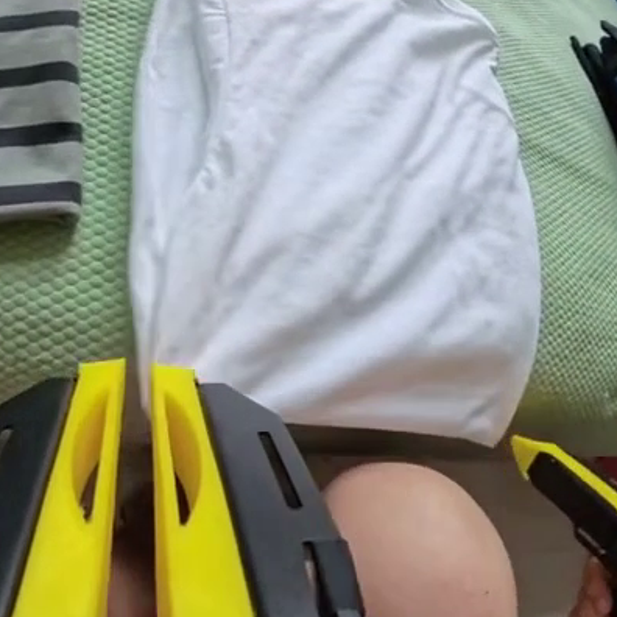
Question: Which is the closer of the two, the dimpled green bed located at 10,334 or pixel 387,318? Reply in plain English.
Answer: Between the dimpled green bed located at 10,334 and pixel 387,318, the lens is nearest to the dimpled green bed located at 10,334.

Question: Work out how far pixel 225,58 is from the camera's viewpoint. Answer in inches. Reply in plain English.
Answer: Pixel 225,58 is at a depth of 12.1 inches.

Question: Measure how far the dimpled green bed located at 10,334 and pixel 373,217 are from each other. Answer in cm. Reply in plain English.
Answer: Measured point to point, the dimpled green bed located at 10,334 and pixel 373,217 are 27.0 centimetres apart.

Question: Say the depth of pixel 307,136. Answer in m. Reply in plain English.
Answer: Pixel 307,136 is at a depth of 0.336 metres.

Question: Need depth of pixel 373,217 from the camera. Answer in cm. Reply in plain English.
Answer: The depth of pixel 373,217 is 34.2 centimetres.

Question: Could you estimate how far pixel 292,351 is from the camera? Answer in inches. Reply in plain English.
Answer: The depth of pixel 292,351 is 11.6 inches.

